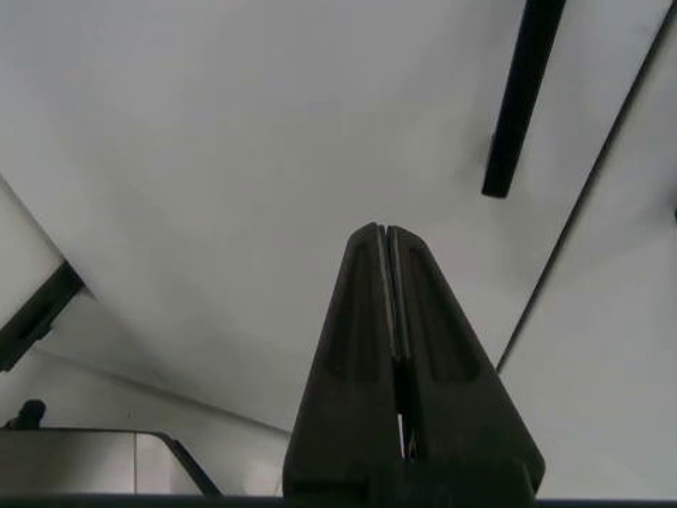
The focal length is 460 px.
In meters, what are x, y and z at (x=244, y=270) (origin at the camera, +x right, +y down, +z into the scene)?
(-0.067, 0.012, 0.332)

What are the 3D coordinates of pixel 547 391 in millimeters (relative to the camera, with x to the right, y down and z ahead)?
(156, 103, 336)

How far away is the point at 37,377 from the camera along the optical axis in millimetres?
721

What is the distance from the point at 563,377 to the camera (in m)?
0.316

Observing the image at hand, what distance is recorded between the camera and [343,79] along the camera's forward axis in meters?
0.190

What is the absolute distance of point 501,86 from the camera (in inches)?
6.73

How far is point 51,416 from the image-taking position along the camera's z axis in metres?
0.685

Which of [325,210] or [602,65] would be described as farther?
[325,210]

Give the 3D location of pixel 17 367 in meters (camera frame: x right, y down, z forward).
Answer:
(-0.509, 0.181, 0.737)

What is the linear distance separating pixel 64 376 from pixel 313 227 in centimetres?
64.1

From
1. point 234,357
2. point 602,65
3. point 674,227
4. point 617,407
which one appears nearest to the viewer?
point 602,65

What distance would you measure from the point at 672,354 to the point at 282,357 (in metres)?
0.299

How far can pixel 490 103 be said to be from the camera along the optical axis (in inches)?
7.02

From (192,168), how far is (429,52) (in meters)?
0.153

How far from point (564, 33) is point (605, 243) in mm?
109

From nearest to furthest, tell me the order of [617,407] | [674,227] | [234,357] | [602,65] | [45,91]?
[602,65], [674,227], [45,91], [617,407], [234,357]

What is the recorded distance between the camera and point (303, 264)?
305mm

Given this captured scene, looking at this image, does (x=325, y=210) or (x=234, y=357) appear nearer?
(x=325, y=210)

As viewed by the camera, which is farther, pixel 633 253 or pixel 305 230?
pixel 305 230

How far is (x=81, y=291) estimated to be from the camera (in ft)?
1.495

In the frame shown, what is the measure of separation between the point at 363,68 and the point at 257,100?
0.056m

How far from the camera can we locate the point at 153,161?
0.271 m
